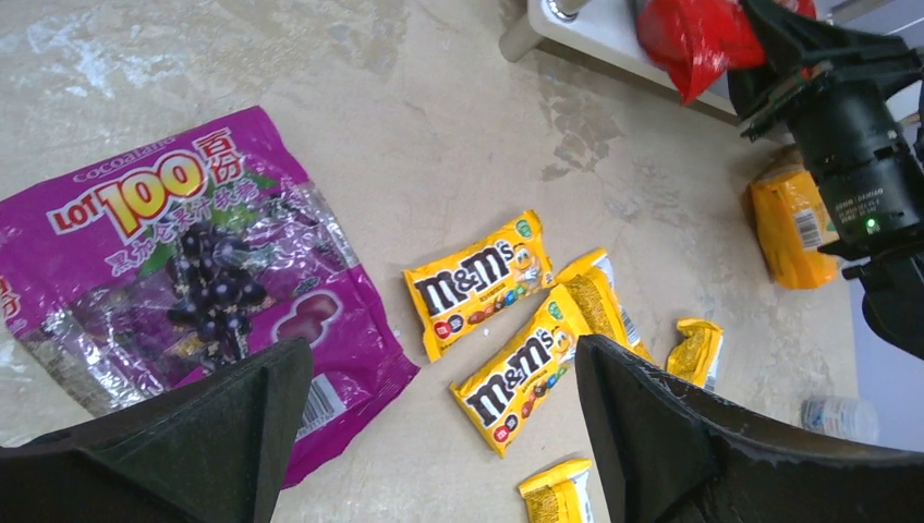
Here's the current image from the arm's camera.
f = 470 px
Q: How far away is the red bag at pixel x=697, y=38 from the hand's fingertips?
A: 32 cm.
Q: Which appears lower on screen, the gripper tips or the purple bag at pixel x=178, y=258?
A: The gripper tips.
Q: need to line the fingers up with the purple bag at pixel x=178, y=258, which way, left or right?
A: Left.
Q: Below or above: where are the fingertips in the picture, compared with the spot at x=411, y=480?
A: Above.
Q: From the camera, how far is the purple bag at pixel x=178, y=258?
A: 20 cm.
